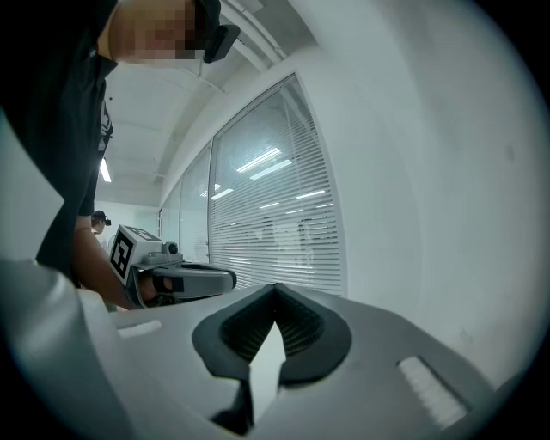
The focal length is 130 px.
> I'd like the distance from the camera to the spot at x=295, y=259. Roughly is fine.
25 inches.
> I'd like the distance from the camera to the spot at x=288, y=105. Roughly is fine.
29 inches.
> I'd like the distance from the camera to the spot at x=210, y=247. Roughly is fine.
45 inches.
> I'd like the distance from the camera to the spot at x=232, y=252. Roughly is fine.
37 inches.
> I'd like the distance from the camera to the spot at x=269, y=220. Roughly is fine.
30 inches.
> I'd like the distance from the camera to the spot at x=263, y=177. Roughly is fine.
32 inches.
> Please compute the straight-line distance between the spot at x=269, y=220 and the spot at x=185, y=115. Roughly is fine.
Looks like 120 inches.
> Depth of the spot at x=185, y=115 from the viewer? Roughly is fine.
Its depth is about 76 inches.
